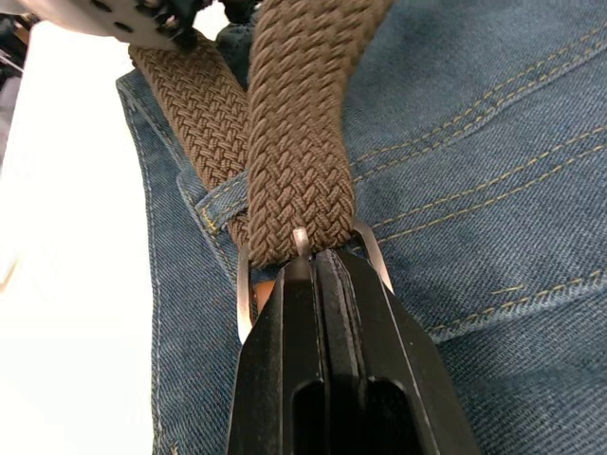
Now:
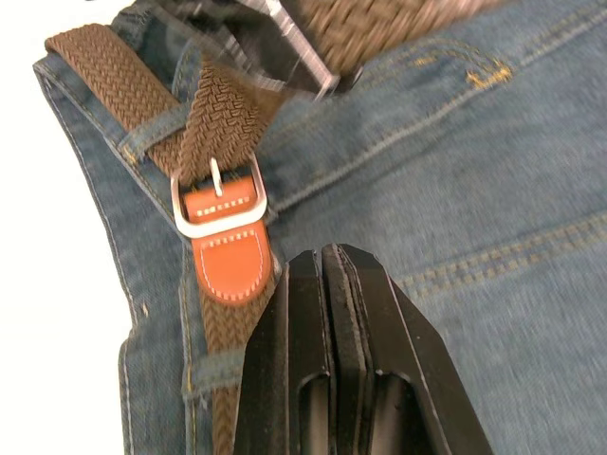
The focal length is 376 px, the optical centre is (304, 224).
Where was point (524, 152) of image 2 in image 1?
out of view
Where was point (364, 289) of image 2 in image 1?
on the gripper
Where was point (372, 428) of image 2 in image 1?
on the gripper
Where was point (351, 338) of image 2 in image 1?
on the gripper
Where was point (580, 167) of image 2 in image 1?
out of view
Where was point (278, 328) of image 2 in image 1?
on the gripper
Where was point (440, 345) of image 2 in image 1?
on the gripper
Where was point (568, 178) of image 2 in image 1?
out of view
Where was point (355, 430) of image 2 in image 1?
on the gripper
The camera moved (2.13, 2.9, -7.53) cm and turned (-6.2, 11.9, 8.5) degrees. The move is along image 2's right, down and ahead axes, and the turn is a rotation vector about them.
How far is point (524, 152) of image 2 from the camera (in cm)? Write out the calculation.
Match in image 1: out of view, so can't triangulate
Depth by eye ≈ 16.6 cm
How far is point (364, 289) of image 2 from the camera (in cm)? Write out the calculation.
Match in image 1: it moves with the camera, so can't triangulate
Depth by eye ≈ 7.2 cm
